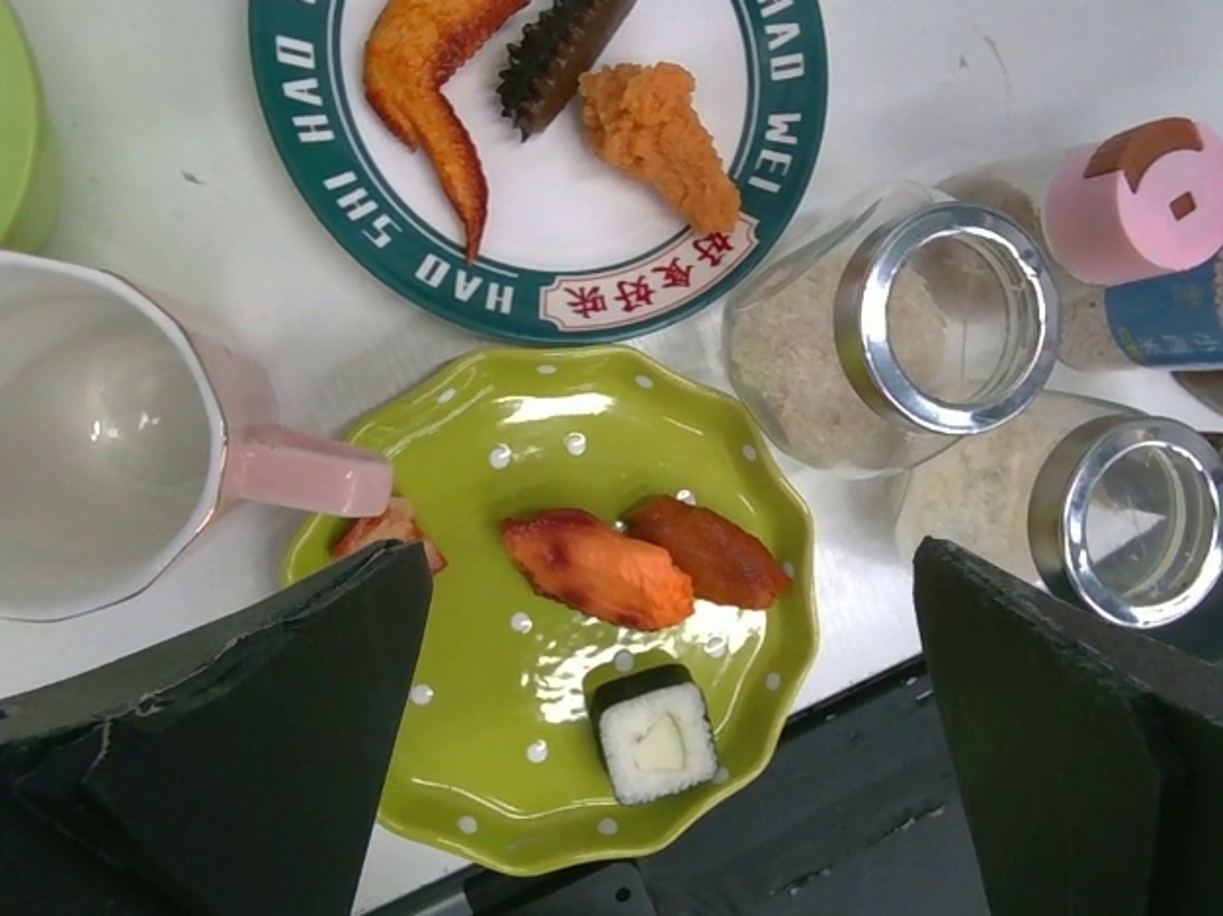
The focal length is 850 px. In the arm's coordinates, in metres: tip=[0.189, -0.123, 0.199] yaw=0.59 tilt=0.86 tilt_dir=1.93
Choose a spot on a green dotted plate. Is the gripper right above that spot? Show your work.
Green dotted plate: pixel (540, 428)
Going straight down, the gripper lands at: (553, 484)
Error right in the image: about -0.004 m
Error up in the image: about 0.021 m
Image right, in the arm's axes = (cos(yaw), sin(yaw)) = (cos(0.59), sin(0.59)) = (0.831, 0.556)
Image up, in the arm's axes = (-sin(yaw), cos(yaw)) = (-0.556, 0.831)
Move = error right * image right + error up * image up = -0.004 * (0.831, 0.556) + 0.021 * (-0.556, 0.831) = (-0.015, 0.015) m
New position = tip + move = (0.189, -0.123) + (-0.015, 0.015) = (0.174, -0.108) m
Length of the move = sqrt((-0.015)^2 + 0.015^2) = 0.021 m
Lined up (within 0.02 m)? 0.021 >= 0.02, so no
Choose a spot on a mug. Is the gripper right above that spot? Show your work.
Mug: pixel (63, 428)
Going straight down, the gripper lands at: (553, 484)
Error right in the image: about -0.157 m
Error up in the image: about 0.021 m
Image right, in the arm's axes = (cos(yaw), sin(yaw)) = (cos(0.59), sin(0.59)) = (0.831, 0.556)
Image up, in the arm's axes = (-sin(yaw), cos(yaw)) = (-0.556, 0.831)
Move = error right * image right + error up * image up = -0.157 * (0.831, 0.556) + 0.021 * (-0.556, 0.831) = (-0.142, -0.070) m
New position = tip + move = (0.189, -0.123) + (-0.142, -0.070) = (0.047, -0.193) m
Length of the move = sqrt((-0.142)^2 + (-0.070)^2) = 0.158 m
Lined up (within 0.02 m)? 0.158 >= 0.02, so no
